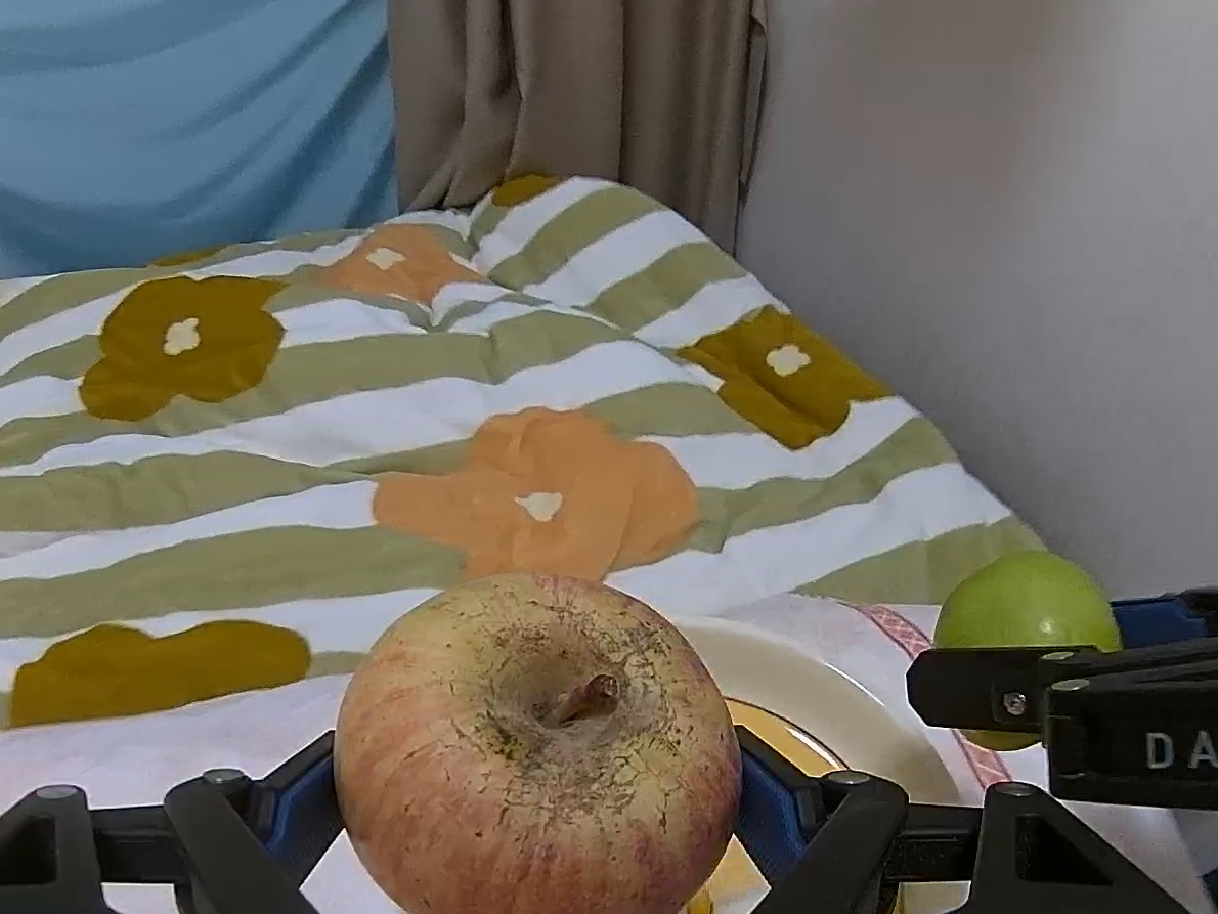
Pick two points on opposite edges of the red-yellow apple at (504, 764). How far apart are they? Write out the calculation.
Actual size ~ 6.4 cm
Edges: (335, 764), (740, 764)
Size in pixels = 740 - 335 = 405 px
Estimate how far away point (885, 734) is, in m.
0.267
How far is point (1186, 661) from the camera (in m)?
0.090
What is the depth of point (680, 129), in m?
1.184
